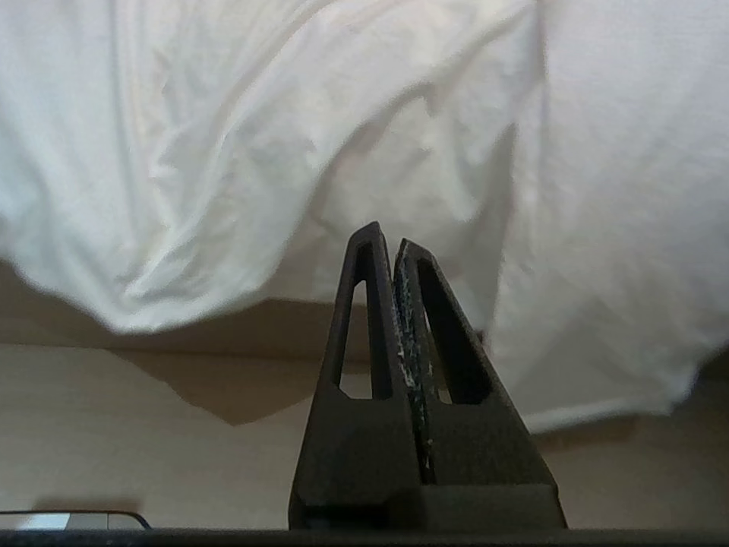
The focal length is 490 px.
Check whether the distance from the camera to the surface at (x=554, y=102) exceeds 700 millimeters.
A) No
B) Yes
A
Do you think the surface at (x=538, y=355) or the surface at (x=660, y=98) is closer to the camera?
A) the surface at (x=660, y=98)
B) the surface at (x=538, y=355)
A
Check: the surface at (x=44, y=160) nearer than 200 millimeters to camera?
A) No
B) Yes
A
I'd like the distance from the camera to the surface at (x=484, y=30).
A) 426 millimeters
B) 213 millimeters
A
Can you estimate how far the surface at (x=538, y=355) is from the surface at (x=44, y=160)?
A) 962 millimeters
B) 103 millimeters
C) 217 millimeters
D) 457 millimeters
D
